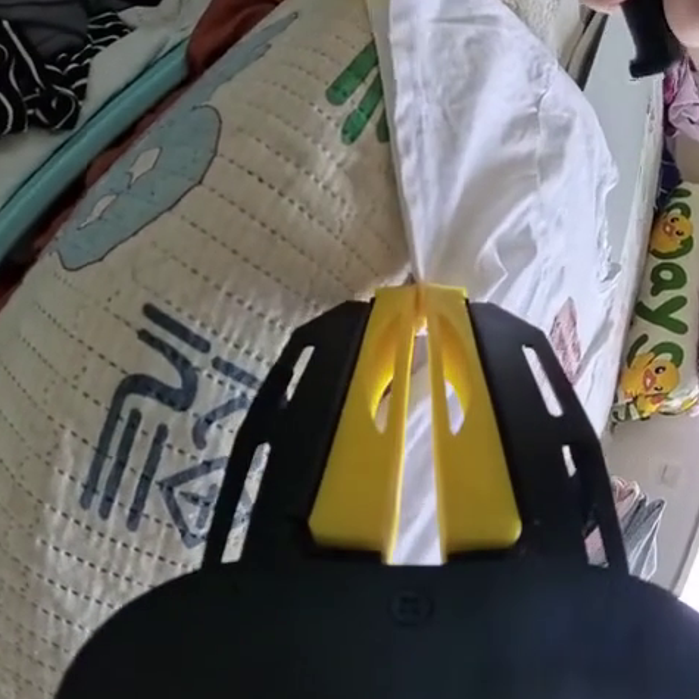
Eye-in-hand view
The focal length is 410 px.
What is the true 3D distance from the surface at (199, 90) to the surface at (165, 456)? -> About 170 millimetres.
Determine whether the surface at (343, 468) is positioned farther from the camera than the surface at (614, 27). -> No.
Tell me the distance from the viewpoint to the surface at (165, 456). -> About 147 millimetres.
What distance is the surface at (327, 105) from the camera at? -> About 166 millimetres.
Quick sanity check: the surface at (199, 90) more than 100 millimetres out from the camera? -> Yes.
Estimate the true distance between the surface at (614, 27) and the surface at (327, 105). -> About 582 millimetres.
